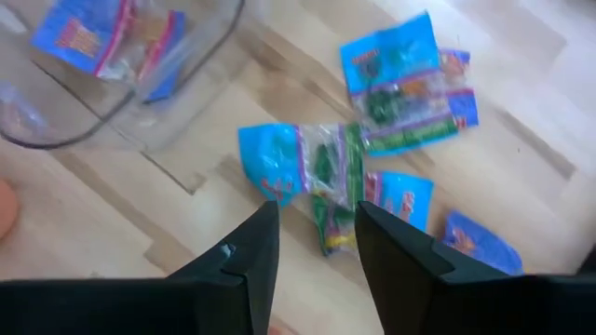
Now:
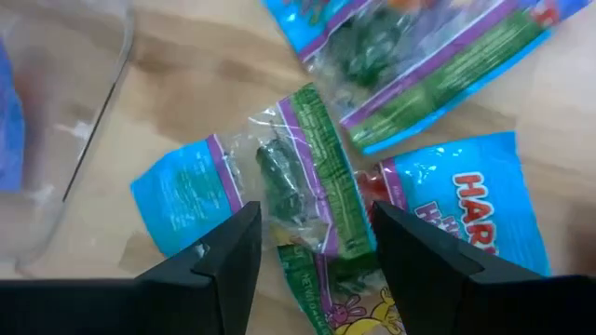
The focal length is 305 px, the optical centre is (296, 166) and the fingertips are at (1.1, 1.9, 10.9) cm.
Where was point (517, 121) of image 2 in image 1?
[436, 165]
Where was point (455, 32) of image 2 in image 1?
[426, 116]
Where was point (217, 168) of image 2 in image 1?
[297, 144]
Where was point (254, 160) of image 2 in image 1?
[318, 149]
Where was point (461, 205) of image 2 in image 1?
[401, 204]
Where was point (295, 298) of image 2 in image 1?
[316, 218]
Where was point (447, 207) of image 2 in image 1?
[396, 203]
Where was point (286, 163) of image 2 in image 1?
[334, 157]
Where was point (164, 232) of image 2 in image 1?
[256, 162]
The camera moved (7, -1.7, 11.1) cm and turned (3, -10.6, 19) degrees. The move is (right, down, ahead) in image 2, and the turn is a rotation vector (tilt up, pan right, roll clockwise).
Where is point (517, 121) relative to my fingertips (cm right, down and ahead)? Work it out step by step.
Same point in image 1: (436, 165)
Lens distortion: small, but the shift is too small to rely on once the turn is undone
Estimated depth ≈ 11.6 cm
Right of the camera = (x - centre x) * depth / focal length = (517 - 296) * 11.6 / 305 = 8.4 cm
Down from the camera = (y - centre y) * depth / focal length = (121 - 166) * 11.6 / 305 = -1.7 cm
Offset = (right, down, depth) - fingertips = (8.4, -1.7, 11.6) - (1.1, 1.9, 10.9) = (7.3, -3.6, 0.7) cm
Would the fingertips close on that exact spot? no
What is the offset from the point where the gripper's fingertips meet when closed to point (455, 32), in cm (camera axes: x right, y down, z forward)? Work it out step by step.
Same point in image 1: (426, 116)
Lens distortion: small
With the camera's turn undone = (426, 116) rotated by (-3, 10.6, -19) degrees = (472, 75)
Disparity in y = 75 - 32 = 43 px
Pixels from centre = 75 - 166 = -91 px
Depth = (focal length * move down - pixels from centre * move ahead) / disparity = (305 * (-1.7) - (-91) * 11.1) / 43 = (-518.5 - (-1010.1)) / 43 = 491.6 / 43 = 11.4 cm
Right of the camera ≈ 6.1 cm
Down from the camera ≈ -5.1 cm
Offset = (right, down, depth) - fingertips = (6.1, -5.1, 11.4) - (1.1, 1.9, 10.9) = (5.0, -7.0, 0.5) cm
Would the fingertips close on that exact spot? no
